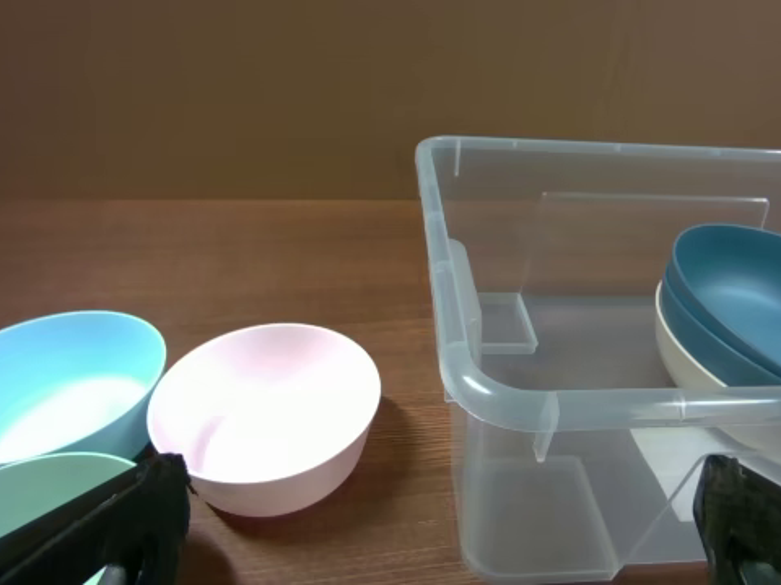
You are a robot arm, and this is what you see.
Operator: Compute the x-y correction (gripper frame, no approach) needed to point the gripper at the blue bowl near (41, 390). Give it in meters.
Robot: Left 0.251 m / down 0.125 m.
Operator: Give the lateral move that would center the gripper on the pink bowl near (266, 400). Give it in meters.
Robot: Left 0.112 m.
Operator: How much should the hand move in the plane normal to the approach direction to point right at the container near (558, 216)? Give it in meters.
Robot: Right 0.088 m / down 0.055 m.
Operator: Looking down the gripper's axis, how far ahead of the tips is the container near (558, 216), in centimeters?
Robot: 32.4 cm.
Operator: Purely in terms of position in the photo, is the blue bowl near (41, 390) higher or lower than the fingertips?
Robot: Higher.
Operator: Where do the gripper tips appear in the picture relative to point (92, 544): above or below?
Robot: Above.
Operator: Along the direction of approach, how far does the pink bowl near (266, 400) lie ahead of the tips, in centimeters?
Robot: 19.5 cm.
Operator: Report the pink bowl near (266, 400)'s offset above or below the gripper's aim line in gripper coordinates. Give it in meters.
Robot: Down 0.133 m.
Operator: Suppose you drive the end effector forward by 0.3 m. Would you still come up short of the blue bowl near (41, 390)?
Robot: No.
